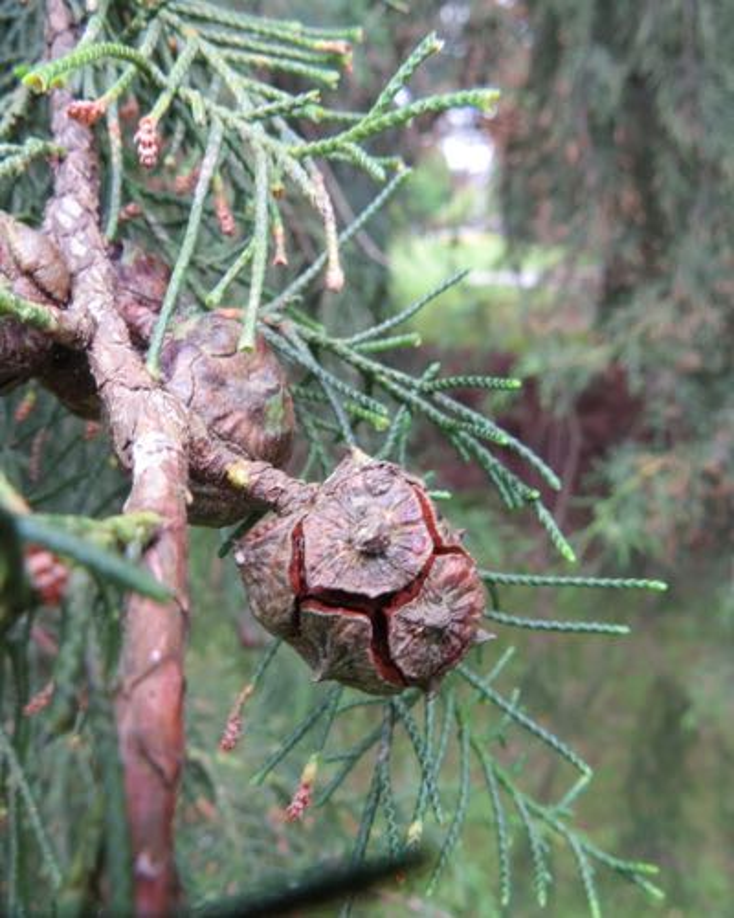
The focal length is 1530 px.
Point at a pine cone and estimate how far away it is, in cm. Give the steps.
Pixel: (366, 581)
Endpoints: (268, 516), (467, 649)
Apparent size = √((467 - 268)² + (649 - 516)²) = 239 px
Actual size ≈ 2.3 cm
Distance from the camera = focal length × actual size / apparent size = 1530 × 2.3 / 239 = 14.7 cm
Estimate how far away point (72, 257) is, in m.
0.167
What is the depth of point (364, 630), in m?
0.146
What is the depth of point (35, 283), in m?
0.161
